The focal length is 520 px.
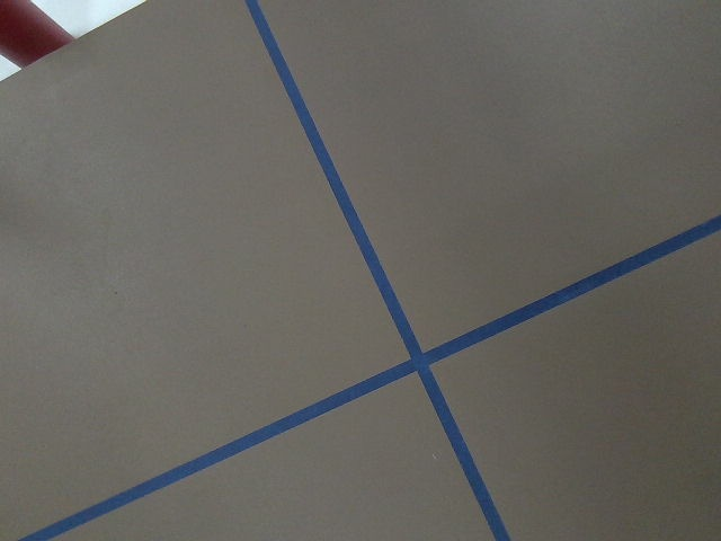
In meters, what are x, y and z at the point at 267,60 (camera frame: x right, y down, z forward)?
(-0.080, -0.183, 0.449)

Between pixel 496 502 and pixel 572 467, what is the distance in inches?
2.40

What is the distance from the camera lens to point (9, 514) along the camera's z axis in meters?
0.432

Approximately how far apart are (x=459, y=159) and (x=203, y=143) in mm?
216

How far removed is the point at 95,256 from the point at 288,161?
0.186m

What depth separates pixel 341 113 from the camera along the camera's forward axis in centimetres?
43.4

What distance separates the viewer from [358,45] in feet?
1.440

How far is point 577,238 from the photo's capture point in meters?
0.397

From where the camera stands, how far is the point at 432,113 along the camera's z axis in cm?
42.4

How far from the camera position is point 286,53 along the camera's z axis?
44.7 cm

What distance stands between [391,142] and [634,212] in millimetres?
194

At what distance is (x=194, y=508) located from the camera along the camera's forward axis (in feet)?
1.352

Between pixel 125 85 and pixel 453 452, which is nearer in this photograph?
pixel 453 452

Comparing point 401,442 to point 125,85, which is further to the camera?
point 125,85

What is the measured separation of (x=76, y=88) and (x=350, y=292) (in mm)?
313

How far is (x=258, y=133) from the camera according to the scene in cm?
44.2

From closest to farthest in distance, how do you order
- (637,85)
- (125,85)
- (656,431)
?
(656,431) → (637,85) → (125,85)

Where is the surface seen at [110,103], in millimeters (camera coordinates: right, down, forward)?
(-222, -151, 464)

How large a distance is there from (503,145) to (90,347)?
0.377 meters

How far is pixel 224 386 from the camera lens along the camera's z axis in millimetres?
420

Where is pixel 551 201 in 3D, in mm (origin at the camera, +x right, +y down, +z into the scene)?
(146, -56, 403)

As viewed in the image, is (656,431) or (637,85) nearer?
(656,431)

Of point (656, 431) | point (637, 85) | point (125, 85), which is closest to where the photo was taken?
point (656, 431)
